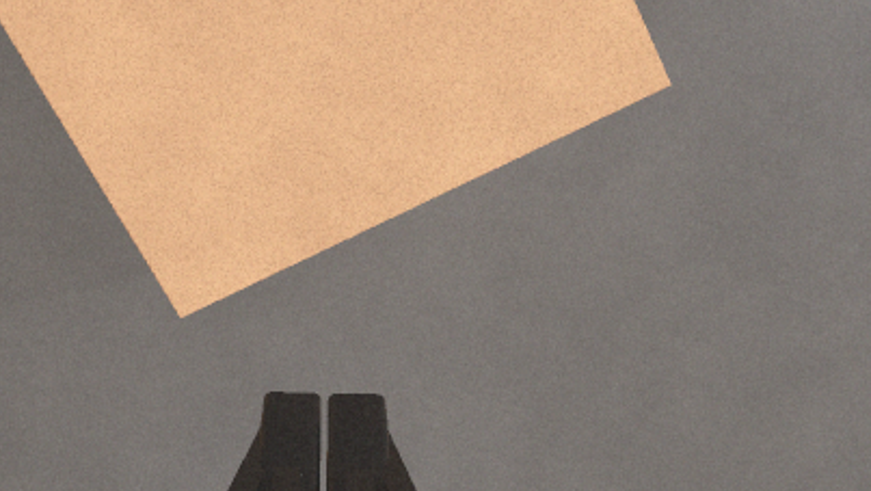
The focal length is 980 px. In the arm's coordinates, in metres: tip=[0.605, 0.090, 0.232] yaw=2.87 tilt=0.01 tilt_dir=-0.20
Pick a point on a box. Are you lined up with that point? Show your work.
Box: at (333, 14)
Spot straight below the gripper: (336, 50)
Gap right in the picture ≈ -0.002 m
Gap up in the picture ≈ 0.013 m
Picture right, in the arm's axes = (cos(yaw), sin(yaw)) = (cos(2.87), sin(2.87)) = (-0.963, 0.268)
Picture up, in the arm's axes = (-sin(yaw), cos(yaw)) = (-0.268, -0.963)
Move = gap right × picture right + gap up × picture up = -0.002 × (-0.963, 0.268) + 0.013 × (-0.268, -0.963) = (-0.002, -0.013) m
Goal = tip + move = (0.605, 0.090) + (-0.002, -0.013) = (0.603, 0.077) m
Length of the move = √((-0.002)² + (-0.013)²) = 0.013 m
Lined up (within 0.02 m)? 0.013 < 0.02, so yes
